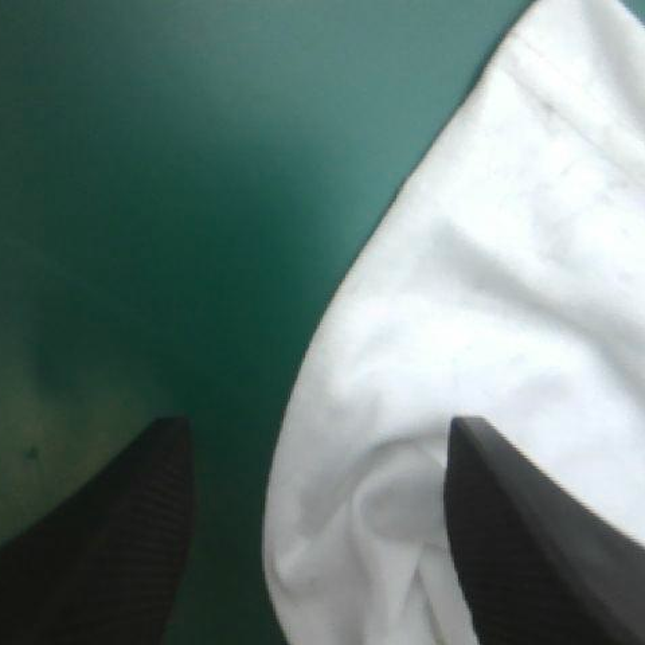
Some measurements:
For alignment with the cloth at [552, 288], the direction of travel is right.
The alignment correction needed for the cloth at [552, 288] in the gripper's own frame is 5 centimetres right and 2 centimetres up.
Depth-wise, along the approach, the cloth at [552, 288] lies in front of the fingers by 3 centimetres.
